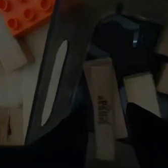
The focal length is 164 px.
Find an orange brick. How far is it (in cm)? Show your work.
Position in the image: (27, 4)
Edges: (0, 13), (52, 13)
Span in the image = 52 - 0 = 52 px
Physical span ≈ 4.4 cm
Distance from the camera = focal length · physical span / span in the image = 164 · 4.4 / 52 = 13.9 cm
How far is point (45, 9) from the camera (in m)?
0.128
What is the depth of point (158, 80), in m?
0.144
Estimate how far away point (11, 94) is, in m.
0.176
